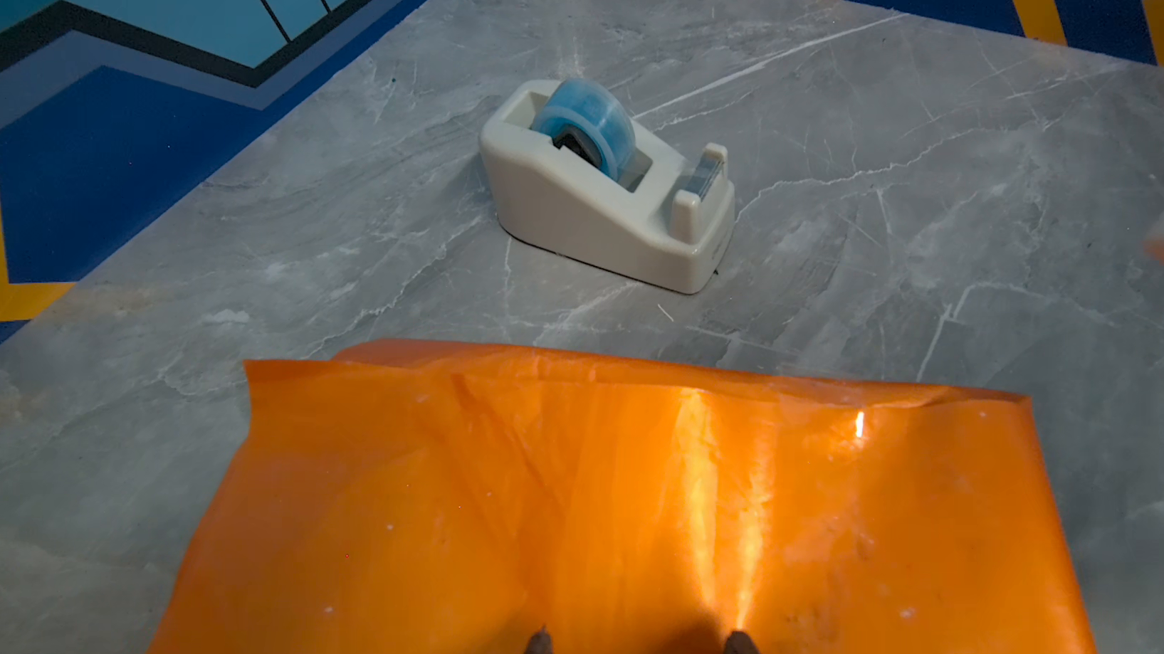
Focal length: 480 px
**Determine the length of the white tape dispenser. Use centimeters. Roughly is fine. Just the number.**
12

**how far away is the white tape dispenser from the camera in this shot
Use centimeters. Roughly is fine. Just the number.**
21

